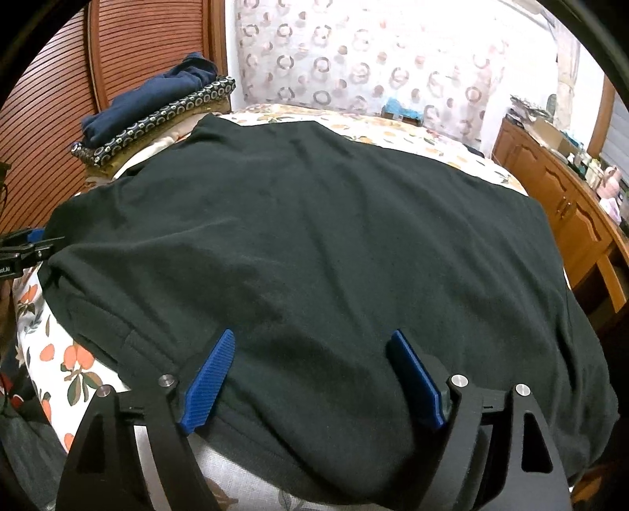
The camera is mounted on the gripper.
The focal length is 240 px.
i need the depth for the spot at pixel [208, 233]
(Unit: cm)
12.7 centimetres
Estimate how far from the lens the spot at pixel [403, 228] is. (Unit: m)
0.141 metres
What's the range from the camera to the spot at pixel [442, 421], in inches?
2.2 inches
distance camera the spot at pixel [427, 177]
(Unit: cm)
18.7 centimetres
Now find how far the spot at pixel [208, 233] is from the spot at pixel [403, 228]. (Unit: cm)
11.5 centimetres
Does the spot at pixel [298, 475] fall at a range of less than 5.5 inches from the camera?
yes
